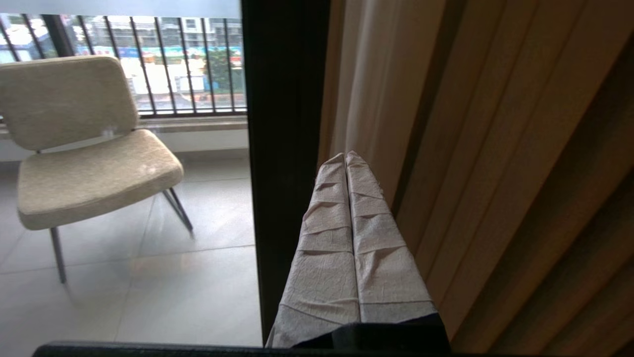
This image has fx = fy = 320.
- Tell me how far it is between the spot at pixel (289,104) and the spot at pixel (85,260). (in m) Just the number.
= 1.50
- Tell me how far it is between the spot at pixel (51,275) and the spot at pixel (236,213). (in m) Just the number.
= 0.85
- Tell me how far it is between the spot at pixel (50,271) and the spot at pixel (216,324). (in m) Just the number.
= 0.82
